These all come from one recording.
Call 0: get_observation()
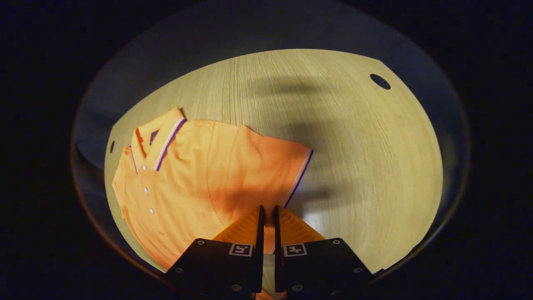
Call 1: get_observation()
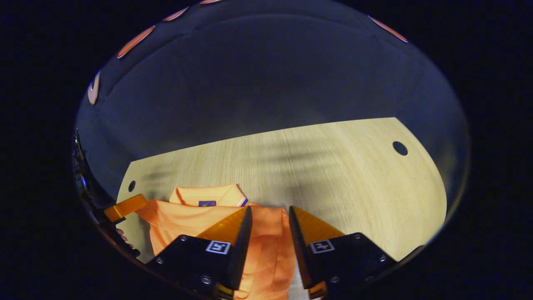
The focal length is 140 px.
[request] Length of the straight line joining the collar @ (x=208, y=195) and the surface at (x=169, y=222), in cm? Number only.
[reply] 11.1
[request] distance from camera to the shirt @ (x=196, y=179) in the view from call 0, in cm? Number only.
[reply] 15.3
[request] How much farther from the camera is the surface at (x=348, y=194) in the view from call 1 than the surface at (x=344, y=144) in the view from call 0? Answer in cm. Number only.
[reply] 2.7
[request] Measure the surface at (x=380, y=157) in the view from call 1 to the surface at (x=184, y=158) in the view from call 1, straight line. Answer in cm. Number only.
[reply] 46.0
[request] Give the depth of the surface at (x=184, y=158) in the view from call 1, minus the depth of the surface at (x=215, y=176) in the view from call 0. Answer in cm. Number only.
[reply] 13.8
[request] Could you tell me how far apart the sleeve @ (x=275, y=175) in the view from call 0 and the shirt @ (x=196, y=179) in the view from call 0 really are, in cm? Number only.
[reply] 10.2
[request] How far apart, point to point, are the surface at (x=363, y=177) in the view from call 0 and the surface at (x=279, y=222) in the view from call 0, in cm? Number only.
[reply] 12.2
